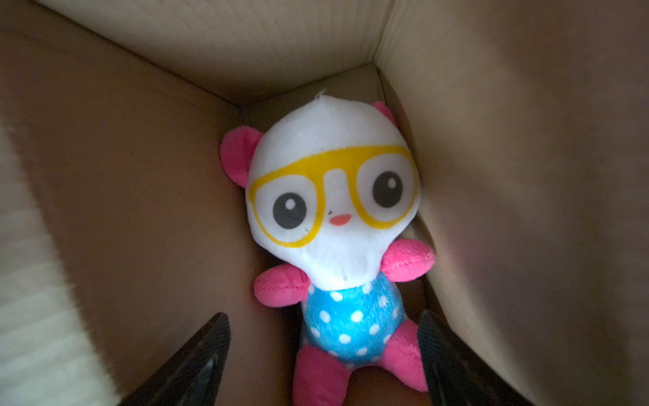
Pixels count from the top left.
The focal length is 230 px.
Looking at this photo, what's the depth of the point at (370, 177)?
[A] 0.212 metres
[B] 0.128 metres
[B]

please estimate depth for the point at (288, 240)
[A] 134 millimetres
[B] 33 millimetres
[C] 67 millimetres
[A]

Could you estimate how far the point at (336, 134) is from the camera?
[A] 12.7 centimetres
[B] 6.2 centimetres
[A]

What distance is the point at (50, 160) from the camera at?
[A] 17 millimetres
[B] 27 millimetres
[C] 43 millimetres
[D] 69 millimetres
[D]

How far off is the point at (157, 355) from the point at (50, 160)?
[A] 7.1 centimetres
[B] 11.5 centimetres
[A]

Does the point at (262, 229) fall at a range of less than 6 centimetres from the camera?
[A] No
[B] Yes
[A]

